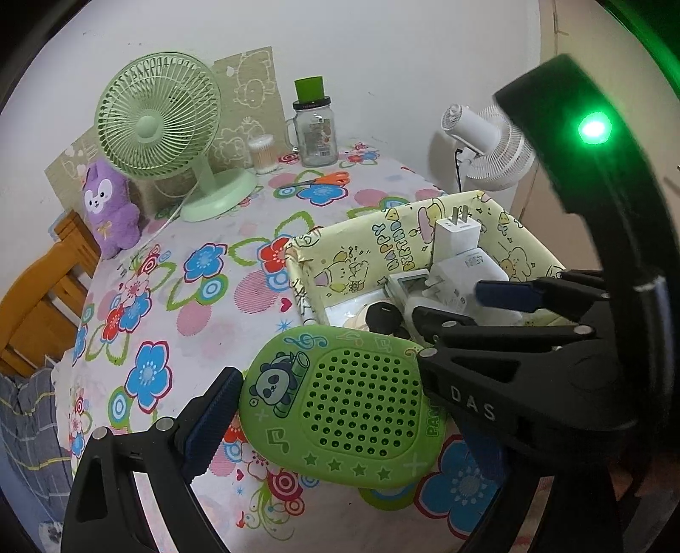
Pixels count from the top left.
(1) I want to know how far the green panda case at (344, 409) is from the camera. (Unit: m) Reply in plain English.
Solution: Estimated at 0.100 m.
(2) What depth would a depth sensor at the camera report for the yellow box at (340, 260)? (Unit: m) Reply in plain English.
Solution: 0.211 m, roughly.
(3) depth of the floral table at (204, 298)
(Unit: m) Reply in plain English.
Solution: It's 0.296 m away.
(4) Which is further off, the point at (486, 331) or the point at (192, 111)? Reply in plain English.
Solution: the point at (192, 111)
(5) Which is nearer in depth, the point at (504, 240) or the point at (329, 361)? Reply in plain English.
Solution: The point at (329, 361) sits closer.
(6) Compare the depth of the point at (188, 383) and the point at (309, 307). Which is farther? Reply in plain English.
Solution: I'd go with the point at (188, 383).
(7) depth from camera for the point at (370, 317)
(Unit: m) Reply in plain English.
Solution: The camera is 0.225 m from the point at (370, 317).
